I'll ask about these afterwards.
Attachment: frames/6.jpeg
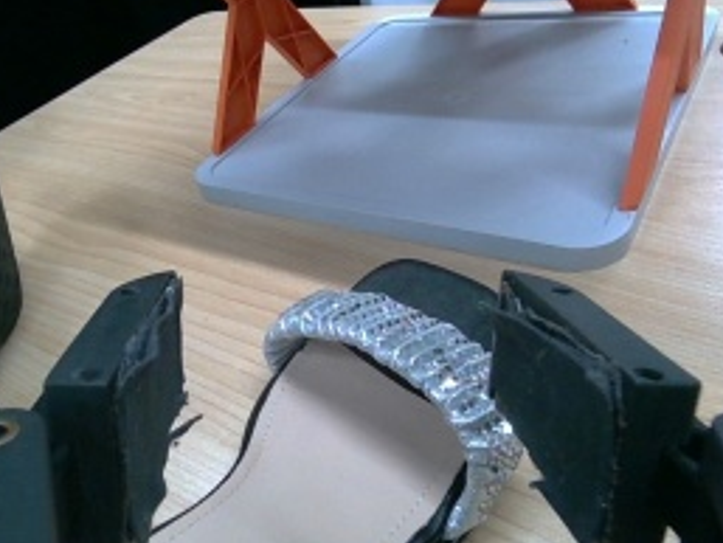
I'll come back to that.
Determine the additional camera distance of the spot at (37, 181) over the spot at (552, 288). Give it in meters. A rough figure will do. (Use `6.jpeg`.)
0.33 metres.
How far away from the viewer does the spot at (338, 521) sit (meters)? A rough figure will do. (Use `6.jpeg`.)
0.18 metres.
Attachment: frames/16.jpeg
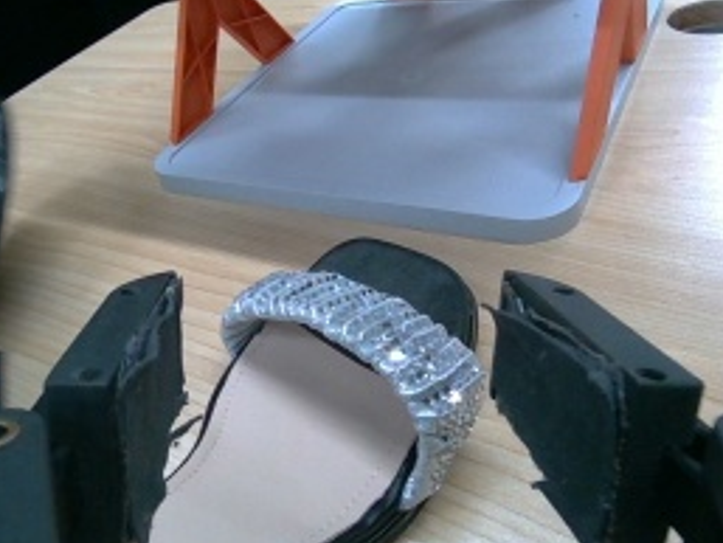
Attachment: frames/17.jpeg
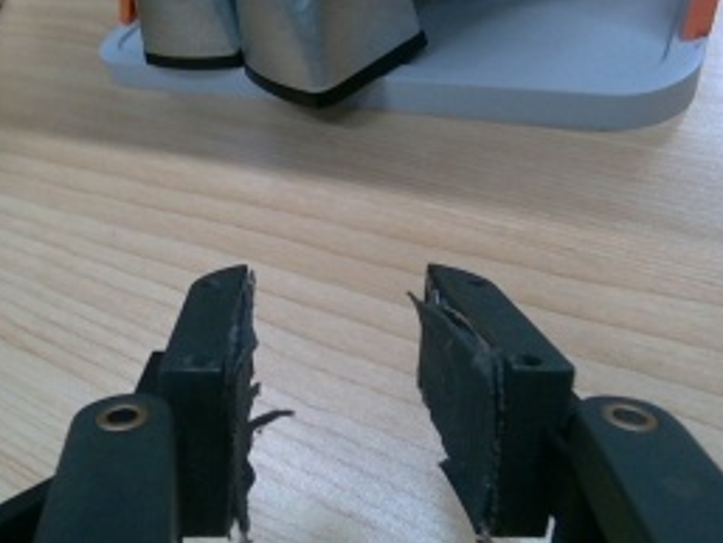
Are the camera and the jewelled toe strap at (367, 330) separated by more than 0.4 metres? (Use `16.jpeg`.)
No.
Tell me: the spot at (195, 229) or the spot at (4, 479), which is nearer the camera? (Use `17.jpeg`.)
The spot at (4, 479).
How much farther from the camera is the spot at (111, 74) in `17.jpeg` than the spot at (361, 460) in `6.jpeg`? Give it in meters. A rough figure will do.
0.08 metres.
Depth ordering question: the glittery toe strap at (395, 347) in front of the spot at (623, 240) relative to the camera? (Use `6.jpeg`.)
Yes.
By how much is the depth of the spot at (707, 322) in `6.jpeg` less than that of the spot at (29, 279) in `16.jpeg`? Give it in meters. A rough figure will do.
0.08 metres.
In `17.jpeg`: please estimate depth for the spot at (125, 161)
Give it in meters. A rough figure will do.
0.23 metres.
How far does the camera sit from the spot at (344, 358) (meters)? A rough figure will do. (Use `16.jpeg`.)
0.21 metres.
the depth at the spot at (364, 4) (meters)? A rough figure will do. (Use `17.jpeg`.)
0.19 metres.
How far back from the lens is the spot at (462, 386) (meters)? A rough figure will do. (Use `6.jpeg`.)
0.17 metres.
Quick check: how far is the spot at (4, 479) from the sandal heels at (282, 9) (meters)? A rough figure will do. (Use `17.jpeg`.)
0.15 metres.
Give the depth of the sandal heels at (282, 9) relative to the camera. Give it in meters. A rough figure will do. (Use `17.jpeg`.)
0.19 metres.
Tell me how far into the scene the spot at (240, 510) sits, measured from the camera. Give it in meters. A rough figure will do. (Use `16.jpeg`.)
0.18 metres.
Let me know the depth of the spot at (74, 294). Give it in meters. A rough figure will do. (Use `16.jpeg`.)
0.30 metres.
